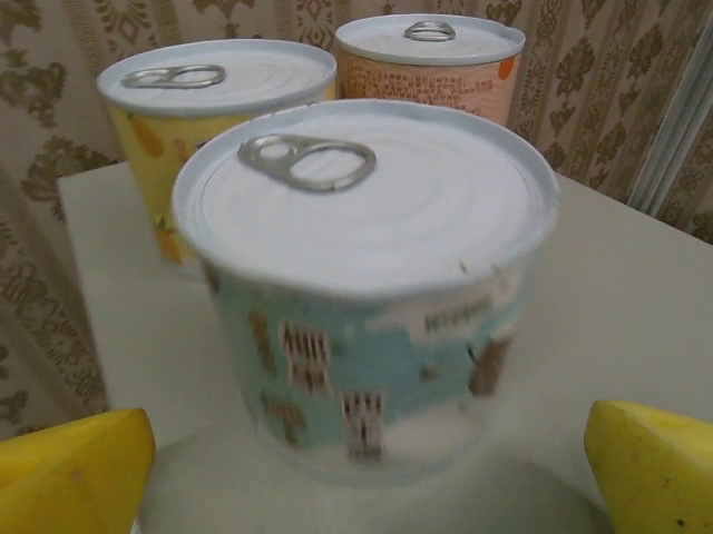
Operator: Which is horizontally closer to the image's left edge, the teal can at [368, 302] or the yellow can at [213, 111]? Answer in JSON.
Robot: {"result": "the yellow can"}
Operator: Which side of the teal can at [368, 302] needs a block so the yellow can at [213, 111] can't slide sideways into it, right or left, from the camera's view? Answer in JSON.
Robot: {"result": "left"}
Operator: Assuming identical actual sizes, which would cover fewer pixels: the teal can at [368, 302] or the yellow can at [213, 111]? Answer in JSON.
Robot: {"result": "the yellow can"}
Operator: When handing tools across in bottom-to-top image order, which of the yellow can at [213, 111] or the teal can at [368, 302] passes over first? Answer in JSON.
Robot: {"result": "the teal can"}
